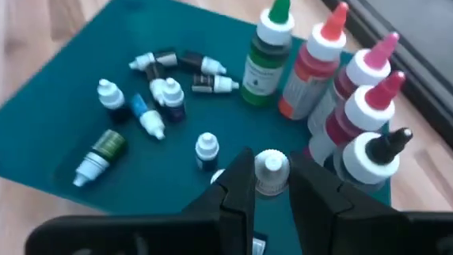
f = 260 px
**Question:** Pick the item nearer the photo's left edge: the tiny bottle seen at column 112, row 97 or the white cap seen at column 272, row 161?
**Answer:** the tiny bottle

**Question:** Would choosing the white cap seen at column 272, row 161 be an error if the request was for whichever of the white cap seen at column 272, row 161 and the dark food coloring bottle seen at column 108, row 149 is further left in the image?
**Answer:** yes

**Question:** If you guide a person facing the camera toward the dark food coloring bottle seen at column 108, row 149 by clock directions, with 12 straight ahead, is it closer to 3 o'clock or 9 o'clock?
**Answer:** 3 o'clock

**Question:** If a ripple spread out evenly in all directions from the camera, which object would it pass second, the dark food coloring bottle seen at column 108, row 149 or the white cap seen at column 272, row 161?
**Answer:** the dark food coloring bottle

